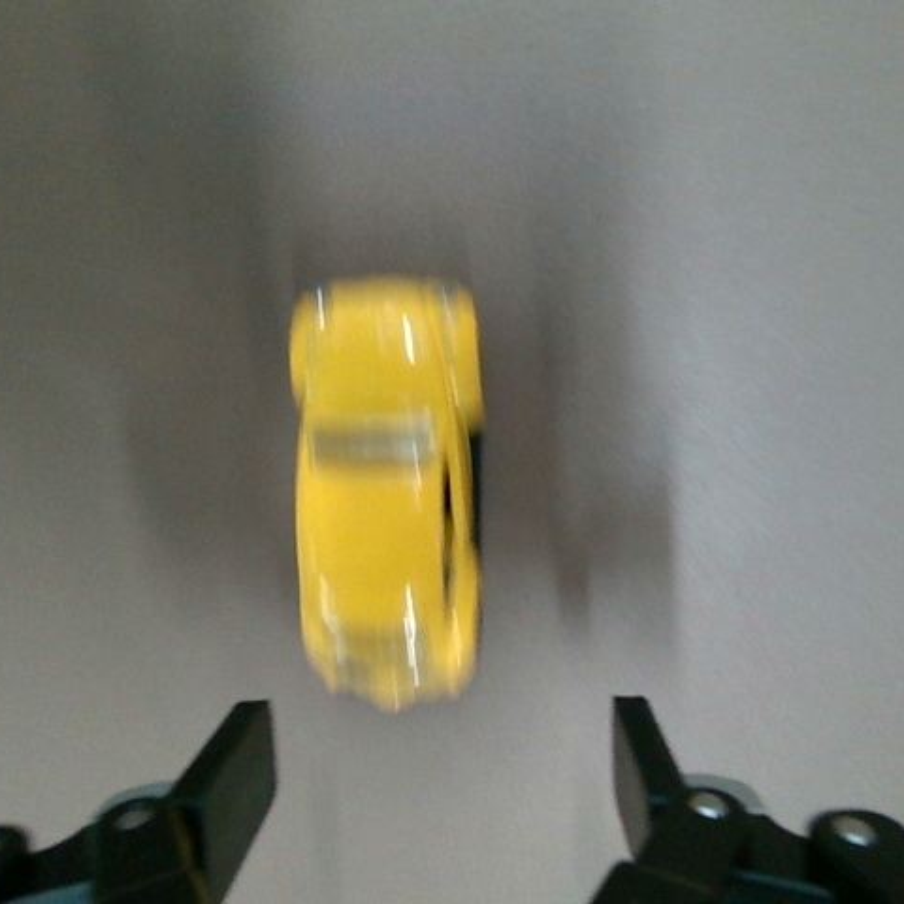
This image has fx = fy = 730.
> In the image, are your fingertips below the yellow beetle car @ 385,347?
yes
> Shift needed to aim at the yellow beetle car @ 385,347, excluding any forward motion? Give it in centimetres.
1.2cm left and 8.3cm up
